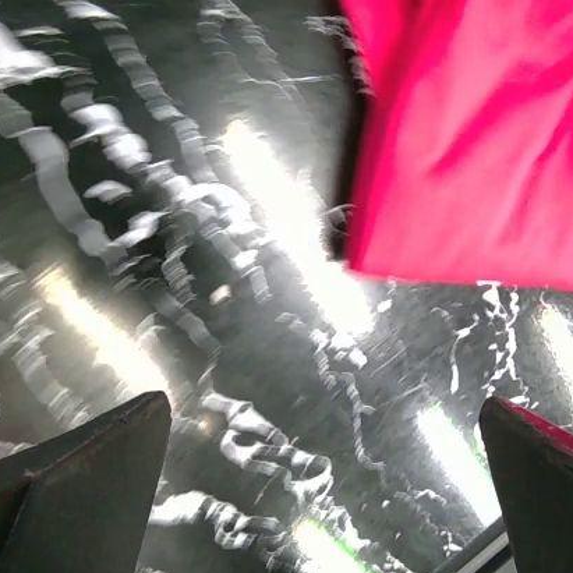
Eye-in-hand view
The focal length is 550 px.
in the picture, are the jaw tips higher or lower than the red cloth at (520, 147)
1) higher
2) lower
2
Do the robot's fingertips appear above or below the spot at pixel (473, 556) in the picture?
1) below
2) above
2
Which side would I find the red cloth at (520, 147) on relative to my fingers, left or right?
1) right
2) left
1
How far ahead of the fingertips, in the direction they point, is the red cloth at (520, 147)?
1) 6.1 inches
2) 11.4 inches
1
